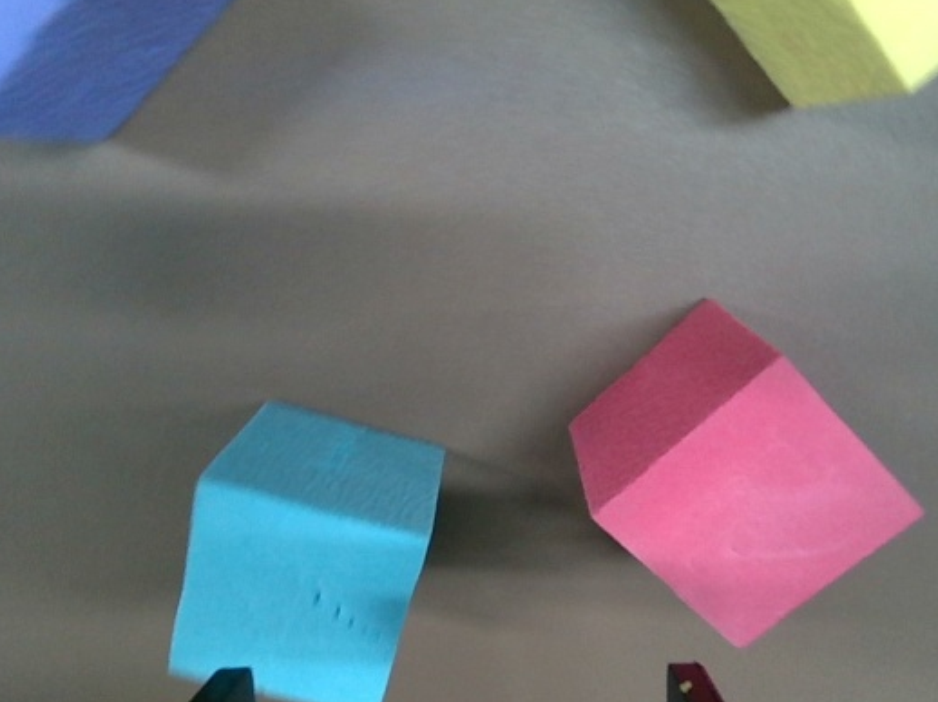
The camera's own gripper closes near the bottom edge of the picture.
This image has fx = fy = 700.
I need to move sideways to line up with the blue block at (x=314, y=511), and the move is 38 mm left.
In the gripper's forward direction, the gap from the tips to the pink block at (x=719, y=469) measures 7 mm.
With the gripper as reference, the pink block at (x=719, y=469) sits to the right.
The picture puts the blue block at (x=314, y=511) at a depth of 175 mm.
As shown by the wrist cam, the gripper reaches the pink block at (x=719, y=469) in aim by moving up.
